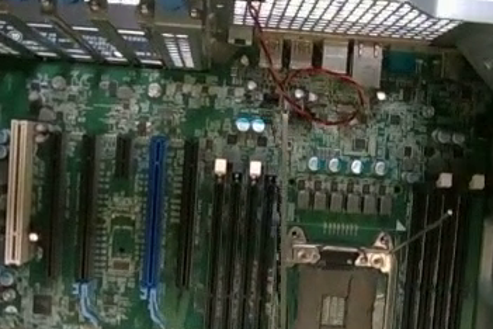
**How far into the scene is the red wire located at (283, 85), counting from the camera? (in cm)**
33.5

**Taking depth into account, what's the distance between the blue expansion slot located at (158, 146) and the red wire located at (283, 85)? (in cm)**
8.4

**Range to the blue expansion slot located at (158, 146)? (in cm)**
33.3

